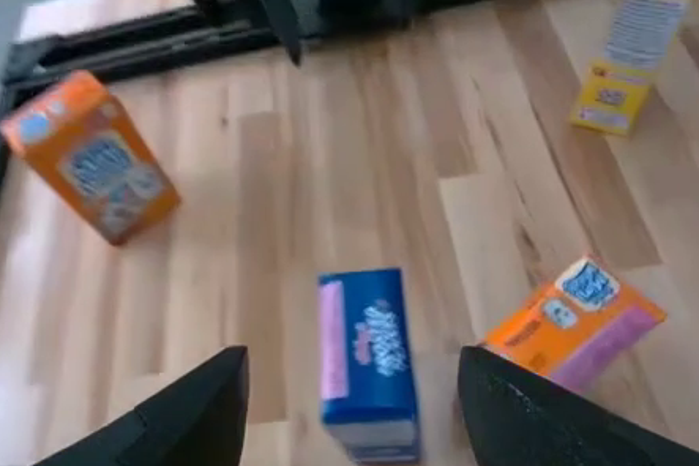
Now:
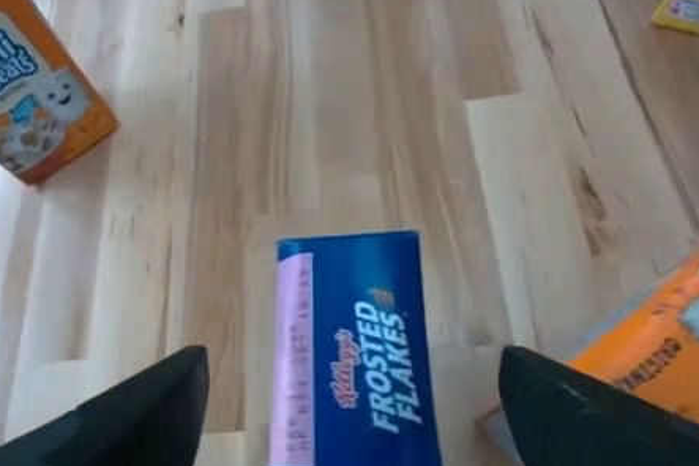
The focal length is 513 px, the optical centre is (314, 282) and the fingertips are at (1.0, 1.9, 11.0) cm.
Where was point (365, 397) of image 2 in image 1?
[373, 358]
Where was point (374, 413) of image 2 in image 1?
[378, 366]
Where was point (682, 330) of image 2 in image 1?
[541, 316]
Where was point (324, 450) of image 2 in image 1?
[353, 386]
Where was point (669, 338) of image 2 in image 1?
[534, 320]
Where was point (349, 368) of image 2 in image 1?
[364, 343]
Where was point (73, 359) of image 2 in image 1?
[155, 372]
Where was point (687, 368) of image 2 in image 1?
[542, 335]
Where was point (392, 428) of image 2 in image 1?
[388, 373]
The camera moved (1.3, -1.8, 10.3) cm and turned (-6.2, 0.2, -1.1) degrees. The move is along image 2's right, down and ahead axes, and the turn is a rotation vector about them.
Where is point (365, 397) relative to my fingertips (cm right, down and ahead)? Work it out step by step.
In image 1: (373, 358)
Lens distortion: small
Without the rotation = (373, 358) rotated by (6.2, -0.2, 1.1) degrees = (370, 303)
Shift in y = 303 - 397 = -94 px
Pixels from centre = 303 - 282 = 21 px
Depth = (focal length · move down - pixels from centre · move ahead) / shift = (513 · (-1.8) - 21 · 10.3) / (-94) = (-923.4 - 216.3) / (-94) = -1139.7 / (-94) = 12.1 cm
Right of the camera = (x - centre x) · depth / focal length = (365 - 314) · 12.1 / 513 = 1.2 cm
Down from the camera = (y - centre y) · depth / focal length = (397 - 282) · 12.1 / 513 = 2.7 cm
Offset = (right, down, depth) - fingertips = (1.2, 2.7, 12.1) - (1.0, 1.9, 11.0) = (0.2, 0.8, 1.1) cm
Between the fingers? maybe
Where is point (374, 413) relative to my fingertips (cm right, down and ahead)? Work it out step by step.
In image 1: (378, 366)
Lens distortion: small
Without the rotation = (378, 366) rotated by (6.2, -0.2, 1.1) degrees = (374, 311)
Shift in y = 311 - 413 = -102 px
Pixels from centre = 311 - 282 = 29 px
Depth = (focal length · move down - pixels from centre · move ahead) / shift = (513 · (-1.8) - 29 · 10.3) / (-102) = (-923.4 - 298.7) / (-102) = -1222.1 / (-102) = 12.0 cm
Right of the camera = (x - centre x) · depth / focal length = (374 - 314) · 12.0 / 513 = 1.4 cm
Down from the camera = (y - centre y) · depth / focal length = (413 - 282) · 12.0 / 513 = 3.1 cm
Offset = (right, down, depth) - fingertips = (1.4, 3.1, 12.0) - (1.0, 1.9, 11.0) = (0.4, 1.2, 1.0) cm
Between the fingers? maybe
